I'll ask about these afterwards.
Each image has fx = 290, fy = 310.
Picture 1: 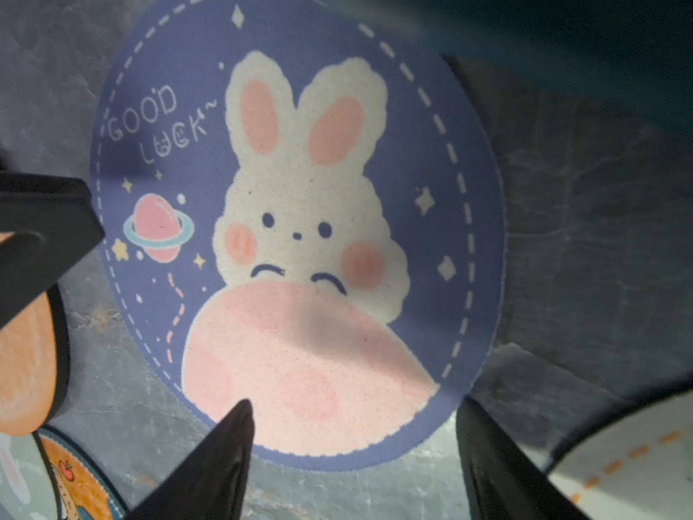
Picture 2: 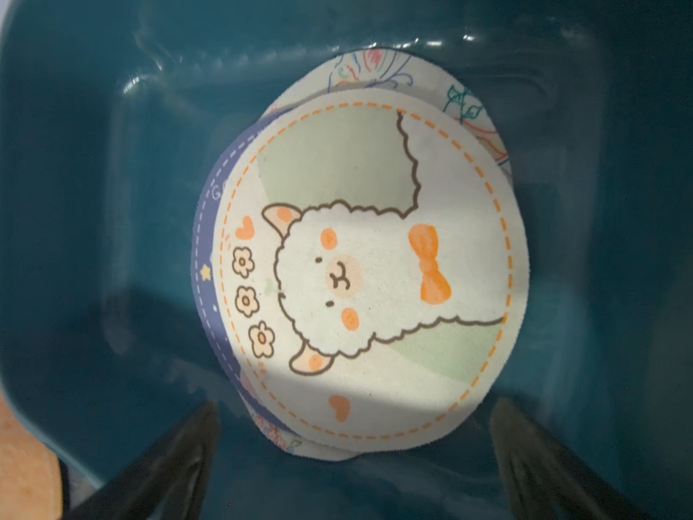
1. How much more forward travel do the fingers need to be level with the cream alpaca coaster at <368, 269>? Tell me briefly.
Roughly 2.5 inches ahead of the tips.
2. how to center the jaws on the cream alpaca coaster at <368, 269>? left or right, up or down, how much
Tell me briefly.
Roughly 0.3 inches right and 0.7 inches up.
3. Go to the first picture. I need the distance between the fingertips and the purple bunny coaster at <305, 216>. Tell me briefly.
Approximately 2.6 inches.
